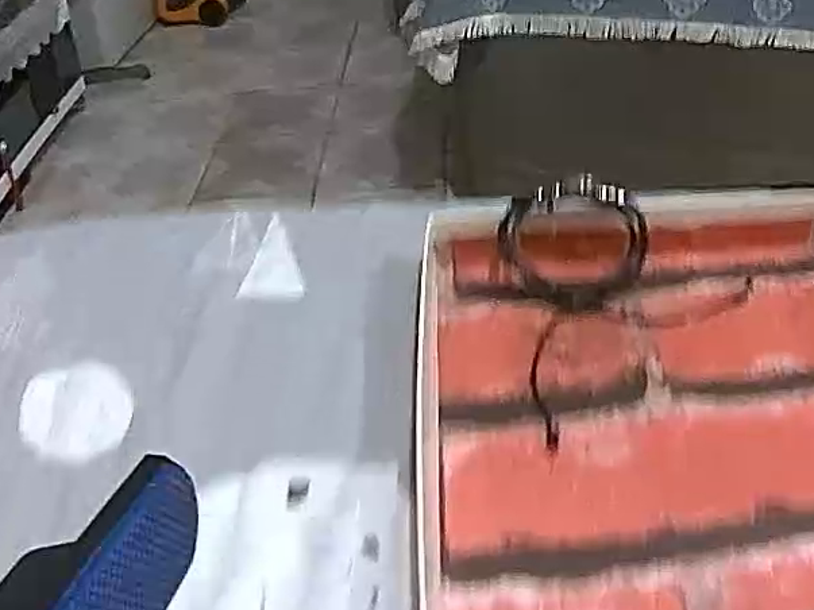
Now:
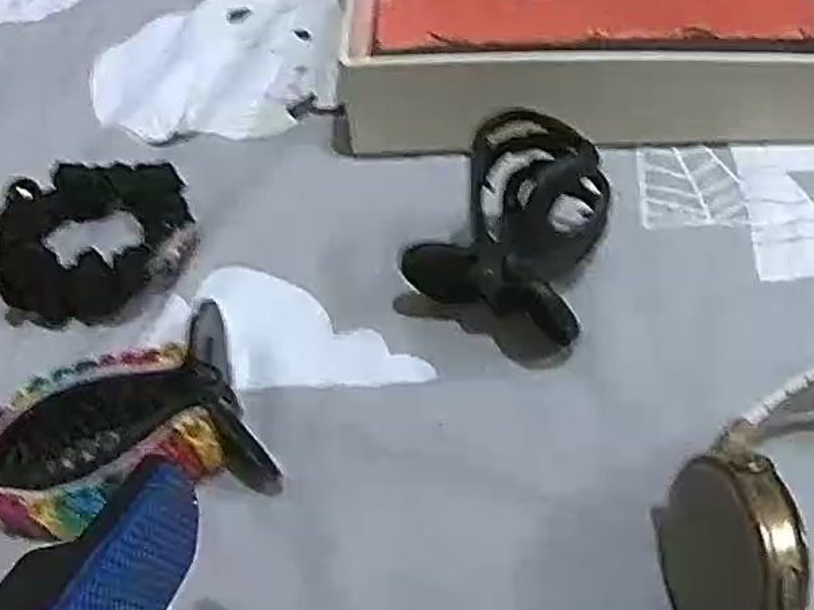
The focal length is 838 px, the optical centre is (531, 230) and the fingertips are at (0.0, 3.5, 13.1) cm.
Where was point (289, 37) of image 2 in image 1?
[357, 548]
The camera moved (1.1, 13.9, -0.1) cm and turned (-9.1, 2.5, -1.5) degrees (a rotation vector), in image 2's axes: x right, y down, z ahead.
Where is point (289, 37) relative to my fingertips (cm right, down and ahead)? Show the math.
Match in image 1: (357, 548)
Lens distortion: too large to triangulate
Depth by eye ≈ 29.9 cm
Right of the camera ≈ -9.1 cm
Down from the camera ≈ -7.2 cm
From the fingertips = (right, down, depth) - fingertips = (-9.1, -7.2, 29.9) - (0.0, 3.5, 13.1) = (-9.1, -10.7, 16.8) cm
Is that point where the fingertips would close? no
